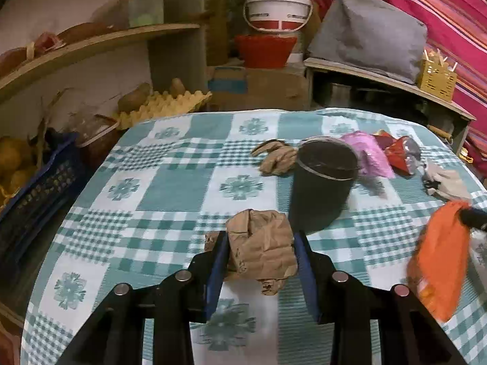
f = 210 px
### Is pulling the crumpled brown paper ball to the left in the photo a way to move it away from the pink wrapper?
yes

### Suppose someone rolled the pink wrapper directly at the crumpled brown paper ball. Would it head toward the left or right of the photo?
left

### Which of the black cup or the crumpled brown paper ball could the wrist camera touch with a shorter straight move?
the crumpled brown paper ball

